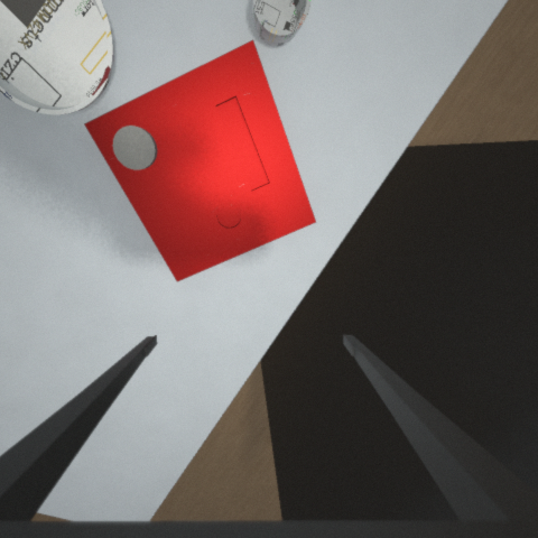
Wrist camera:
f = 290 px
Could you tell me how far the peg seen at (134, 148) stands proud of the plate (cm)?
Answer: 0.9
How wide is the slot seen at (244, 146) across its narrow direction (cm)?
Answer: 2.2
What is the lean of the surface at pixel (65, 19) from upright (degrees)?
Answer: 90
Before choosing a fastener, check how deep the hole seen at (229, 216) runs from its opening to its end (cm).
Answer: 0.4
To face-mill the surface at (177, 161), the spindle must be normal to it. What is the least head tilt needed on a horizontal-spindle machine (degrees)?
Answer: 90
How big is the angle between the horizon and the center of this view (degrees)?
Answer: 67
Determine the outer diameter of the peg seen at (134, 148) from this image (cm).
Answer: 3.9
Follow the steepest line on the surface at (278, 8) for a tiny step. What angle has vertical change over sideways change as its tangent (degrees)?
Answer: 0
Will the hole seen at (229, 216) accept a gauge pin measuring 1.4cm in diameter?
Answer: yes
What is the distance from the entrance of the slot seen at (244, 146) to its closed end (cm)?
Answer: 0.8
